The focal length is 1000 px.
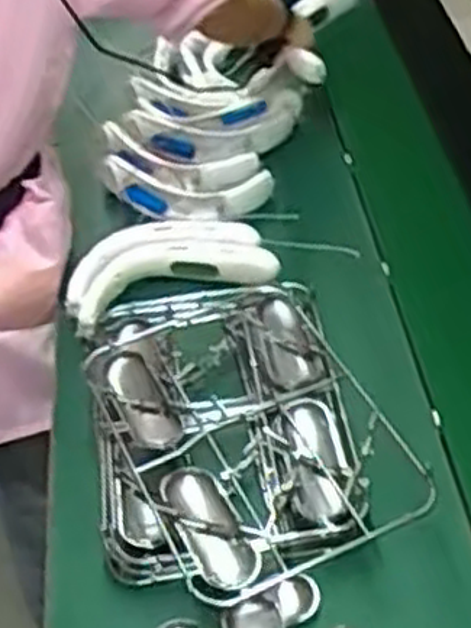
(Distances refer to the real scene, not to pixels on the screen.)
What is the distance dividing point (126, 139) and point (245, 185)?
0.182 meters

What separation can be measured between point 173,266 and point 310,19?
49.2cm

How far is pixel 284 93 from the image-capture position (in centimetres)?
134.7

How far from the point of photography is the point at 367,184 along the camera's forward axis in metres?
1.852

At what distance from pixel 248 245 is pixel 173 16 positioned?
10.11 inches

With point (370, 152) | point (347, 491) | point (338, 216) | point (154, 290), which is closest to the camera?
point (347, 491)

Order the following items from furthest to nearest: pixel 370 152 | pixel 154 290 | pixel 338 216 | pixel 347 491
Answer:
pixel 370 152, pixel 338 216, pixel 154 290, pixel 347 491

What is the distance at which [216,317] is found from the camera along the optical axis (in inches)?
42.09

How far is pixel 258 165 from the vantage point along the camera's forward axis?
1289mm

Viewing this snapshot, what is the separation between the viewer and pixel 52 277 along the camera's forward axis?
1138 mm

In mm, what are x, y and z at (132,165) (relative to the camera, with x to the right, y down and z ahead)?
(-129, -186, 1265)

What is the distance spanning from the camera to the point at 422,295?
2.046 m

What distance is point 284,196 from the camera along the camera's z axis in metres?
1.266

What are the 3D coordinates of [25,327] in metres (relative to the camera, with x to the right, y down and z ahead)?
(-0.249, 0.017, 1.182)

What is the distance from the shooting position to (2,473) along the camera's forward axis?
4.701 feet

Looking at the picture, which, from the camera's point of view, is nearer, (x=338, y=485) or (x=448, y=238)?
(x=338, y=485)

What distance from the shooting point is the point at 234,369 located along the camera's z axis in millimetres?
1039

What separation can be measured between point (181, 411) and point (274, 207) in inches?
15.46

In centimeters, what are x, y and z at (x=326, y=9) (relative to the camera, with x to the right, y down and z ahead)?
(12.8, -42.6, 142.4)

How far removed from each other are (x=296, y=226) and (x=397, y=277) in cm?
82.7

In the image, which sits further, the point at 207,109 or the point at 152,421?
the point at 207,109

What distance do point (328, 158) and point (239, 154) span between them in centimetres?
12.2
